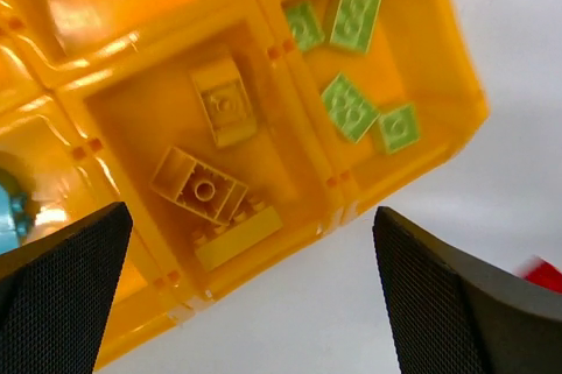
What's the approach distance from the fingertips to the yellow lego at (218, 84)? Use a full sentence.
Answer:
The forward distance from the fingertips along the gripper's axis to the yellow lego at (218, 84) is 15.8 cm.
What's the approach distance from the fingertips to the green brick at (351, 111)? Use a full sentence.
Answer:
The forward distance from the fingertips along the gripper's axis to the green brick at (351, 111) is 16.7 cm.
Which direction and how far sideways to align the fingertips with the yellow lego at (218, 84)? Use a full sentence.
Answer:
To line the gripper up with the yellow lego at (218, 84), it needs to move 3.0 cm left.
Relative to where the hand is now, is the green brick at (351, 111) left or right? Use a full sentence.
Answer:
Aligning the TCP with the green brick at (351, 111) requires a shift to the right.
